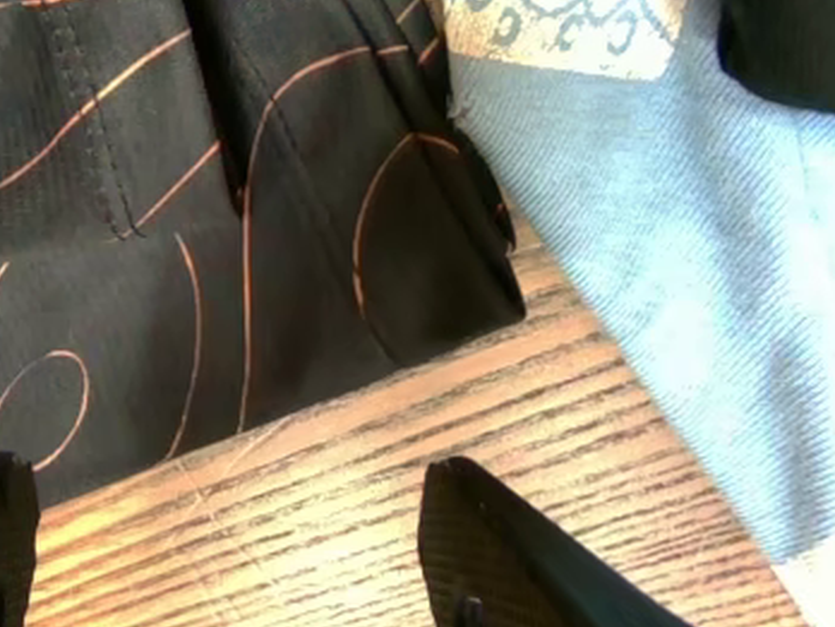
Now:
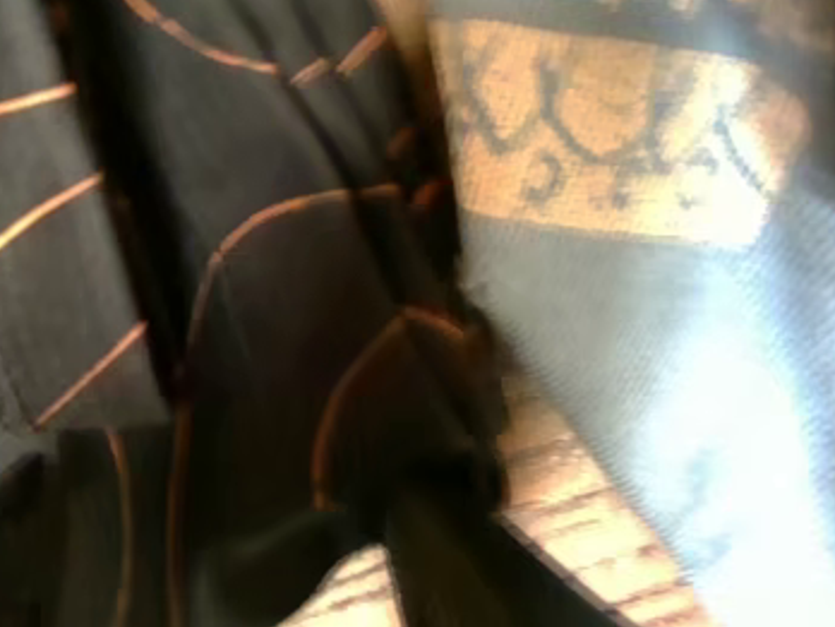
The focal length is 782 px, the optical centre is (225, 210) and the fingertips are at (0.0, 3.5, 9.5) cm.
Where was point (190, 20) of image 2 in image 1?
out of view
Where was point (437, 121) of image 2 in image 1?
out of view
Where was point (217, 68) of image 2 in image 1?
out of view
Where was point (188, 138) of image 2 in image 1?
[248, 11]
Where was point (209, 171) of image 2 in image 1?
[264, 37]
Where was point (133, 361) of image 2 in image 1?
[210, 173]
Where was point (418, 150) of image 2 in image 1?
[423, 18]
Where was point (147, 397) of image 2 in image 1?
[221, 202]
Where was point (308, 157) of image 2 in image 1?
[340, 24]
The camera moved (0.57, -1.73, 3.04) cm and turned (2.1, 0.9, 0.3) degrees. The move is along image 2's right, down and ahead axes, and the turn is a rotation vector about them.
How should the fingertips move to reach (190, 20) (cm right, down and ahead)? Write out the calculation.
Same point in image 1: out of view, so can't triangulate
Depth by eye: about 8.5 cm
Right of the camera = (x - centre x) * depth / focal length = (190 - 225) * 8.5 / 782 = -0.4 cm
Down from the camera = (y - centre y) * depth / focal length = (20 - 210) * 8.5 / 782 = -2.1 cm
Offset = (right, down, depth) - fingertips = (-0.4, -2.1, 8.5) - (0.0, 3.5, 9.5) = (-0.4, -5.6, -1.0) cm
Would closing now pinch that exact spot? no
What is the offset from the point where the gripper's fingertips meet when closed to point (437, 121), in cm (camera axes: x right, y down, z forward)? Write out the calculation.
Same point in image 1: out of view, so can't triangulate
Depth by eye: about 8.4 cm
Right of the camera = (x - centre x) * depth / focal length = (437 - 225) * 8.4 / 782 = 2.3 cm
Down from the camera = (y - centre y) * depth / focal length = (121 - 210) * 8.4 / 782 = -1.0 cm
Offset = (right, down, depth) - fingertips = (2.3, -1.0, 8.4) - (0.0, 3.5, 9.5) = (2.3, -4.5, -1.1) cm
Would closing now pinch that exact spot? no
